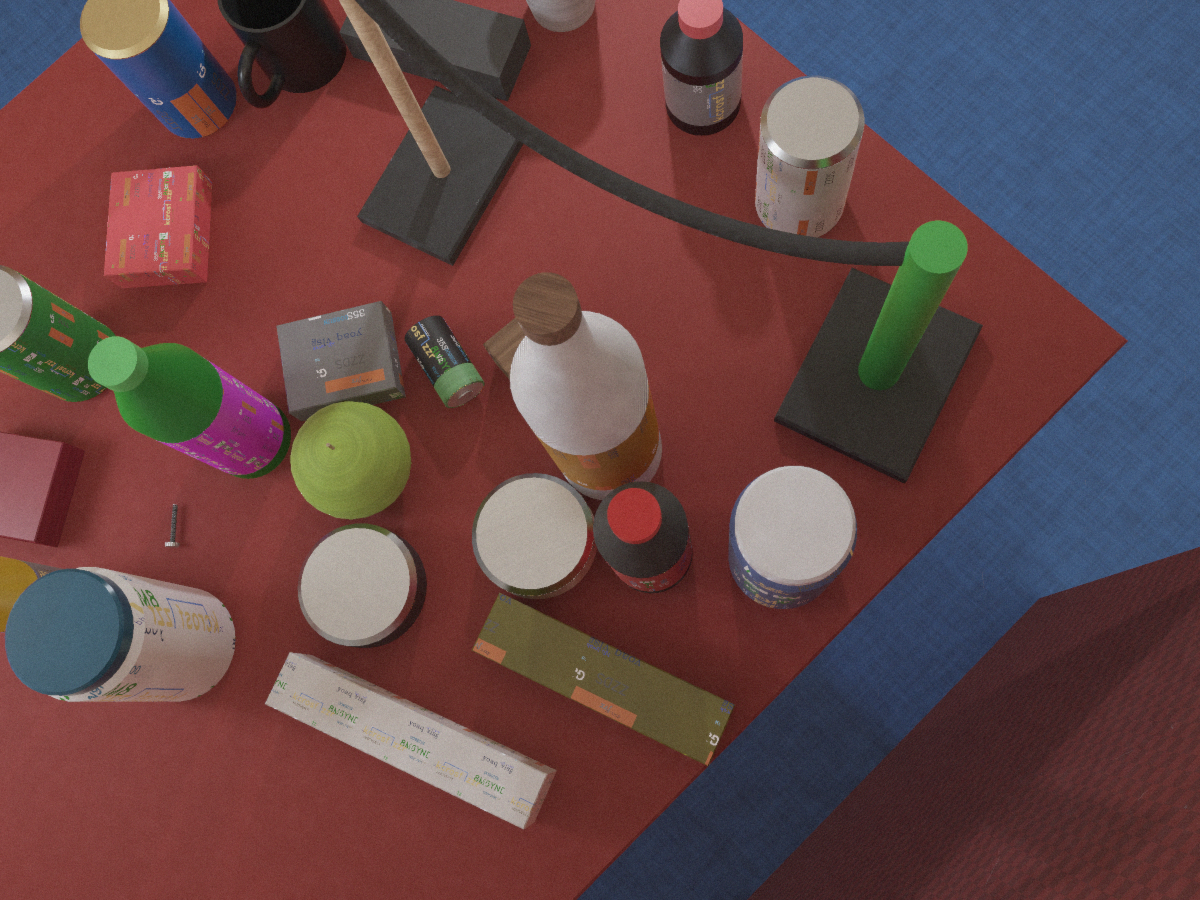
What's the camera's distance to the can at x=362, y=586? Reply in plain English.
756 mm.

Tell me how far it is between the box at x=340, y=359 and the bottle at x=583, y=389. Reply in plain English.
Just about 296 mm.

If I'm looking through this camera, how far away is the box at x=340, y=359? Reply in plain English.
Around 804 mm.

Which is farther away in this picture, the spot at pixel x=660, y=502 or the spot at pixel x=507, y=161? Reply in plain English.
My answer is the spot at pixel x=507, y=161.

